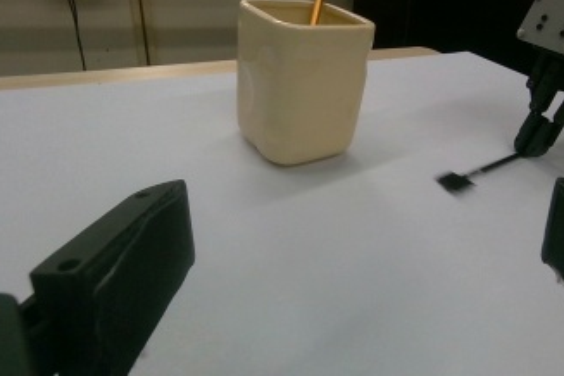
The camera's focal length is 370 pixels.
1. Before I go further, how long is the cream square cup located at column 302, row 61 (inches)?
5.4 in
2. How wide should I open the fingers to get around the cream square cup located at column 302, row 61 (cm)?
9.6 cm
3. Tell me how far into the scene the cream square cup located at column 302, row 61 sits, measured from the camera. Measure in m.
0.242 m
